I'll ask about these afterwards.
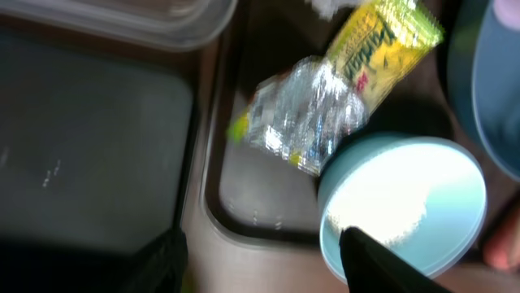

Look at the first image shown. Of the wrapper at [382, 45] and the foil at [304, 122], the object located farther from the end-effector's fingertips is the wrapper.
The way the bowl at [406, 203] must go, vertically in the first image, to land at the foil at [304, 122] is up.
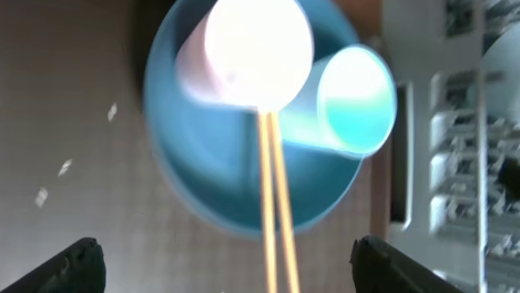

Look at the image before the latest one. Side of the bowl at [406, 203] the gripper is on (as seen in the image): left
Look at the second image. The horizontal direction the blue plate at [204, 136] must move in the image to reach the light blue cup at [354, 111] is right.
